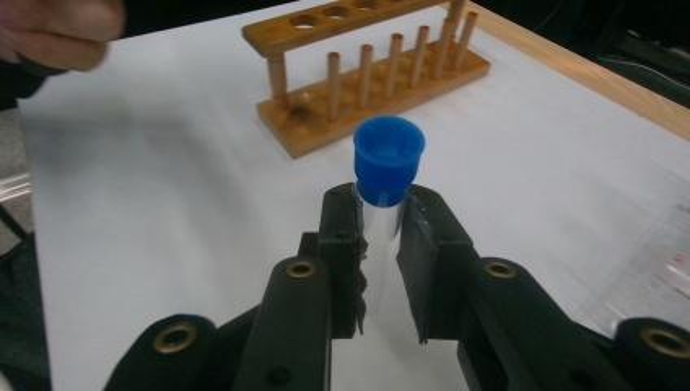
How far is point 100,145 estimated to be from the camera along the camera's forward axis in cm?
30.0

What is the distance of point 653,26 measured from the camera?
1.681m

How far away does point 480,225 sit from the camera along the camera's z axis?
0.255m

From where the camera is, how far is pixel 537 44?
47.4 centimetres

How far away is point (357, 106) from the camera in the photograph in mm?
312

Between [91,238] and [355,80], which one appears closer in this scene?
[91,238]

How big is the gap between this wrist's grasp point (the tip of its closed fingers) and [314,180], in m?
0.172

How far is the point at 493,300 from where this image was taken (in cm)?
6.1

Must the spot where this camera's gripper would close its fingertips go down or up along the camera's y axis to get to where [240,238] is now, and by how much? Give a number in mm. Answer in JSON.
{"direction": "down", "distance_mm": 24}

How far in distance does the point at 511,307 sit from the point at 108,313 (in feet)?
0.757

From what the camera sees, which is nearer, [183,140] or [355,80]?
[183,140]

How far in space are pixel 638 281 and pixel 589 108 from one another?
195 mm

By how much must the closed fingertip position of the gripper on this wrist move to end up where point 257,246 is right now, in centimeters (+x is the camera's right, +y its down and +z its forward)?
(-6.7, 2.9, 12.8)

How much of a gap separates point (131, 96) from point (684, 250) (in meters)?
0.475

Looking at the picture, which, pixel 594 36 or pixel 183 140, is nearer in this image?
pixel 183 140

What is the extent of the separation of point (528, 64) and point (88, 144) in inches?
17.85

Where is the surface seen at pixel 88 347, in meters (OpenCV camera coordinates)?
(-0.143, 0.085, 0.196)

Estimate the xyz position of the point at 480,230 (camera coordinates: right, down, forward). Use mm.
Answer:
(97, 25, 253)

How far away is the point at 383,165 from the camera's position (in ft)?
0.222

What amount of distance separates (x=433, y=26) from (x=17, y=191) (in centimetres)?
128.3

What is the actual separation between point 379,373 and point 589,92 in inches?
14.17

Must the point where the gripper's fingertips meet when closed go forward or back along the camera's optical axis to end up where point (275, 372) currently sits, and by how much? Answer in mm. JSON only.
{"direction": "back", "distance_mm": 66}

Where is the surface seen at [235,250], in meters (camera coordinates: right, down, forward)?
(-0.074, 0.037, 0.238)

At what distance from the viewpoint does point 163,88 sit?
0.356 meters

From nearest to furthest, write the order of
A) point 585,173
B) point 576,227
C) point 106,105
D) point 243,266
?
point 243,266 → point 576,227 → point 585,173 → point 106,105

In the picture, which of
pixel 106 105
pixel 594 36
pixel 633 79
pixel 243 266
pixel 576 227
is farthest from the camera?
pixel 633 79

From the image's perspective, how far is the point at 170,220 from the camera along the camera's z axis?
252 mm
